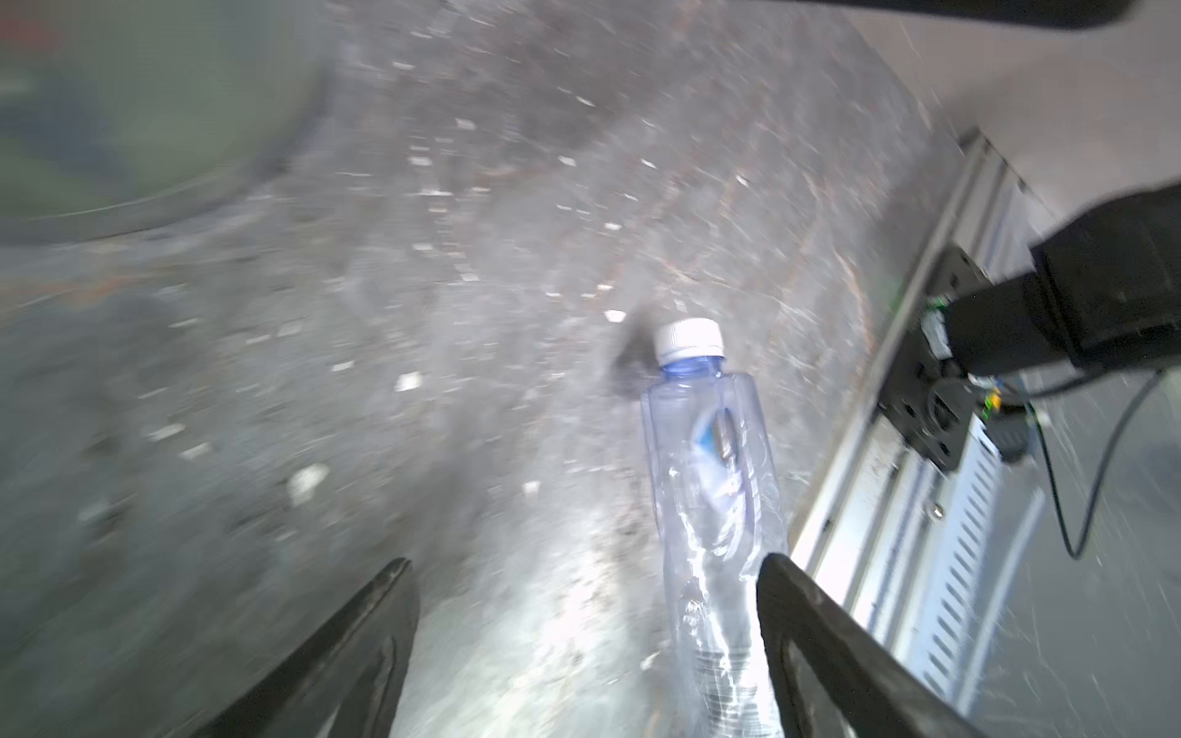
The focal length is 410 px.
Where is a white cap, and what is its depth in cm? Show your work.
Location: (686, 339)
Edge pixels: (654, 345), (721, 334)
Size in pixels = √((721 − 654)² + (345 − 334)²) = 68 px
Real size ≈ 3.3 cm
Depth = focal length × real size / size in pixels = 410 × 3.3 / 68 = 19.9 cm
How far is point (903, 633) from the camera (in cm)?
24.2
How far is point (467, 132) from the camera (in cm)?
23.9
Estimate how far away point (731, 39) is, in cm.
36.4
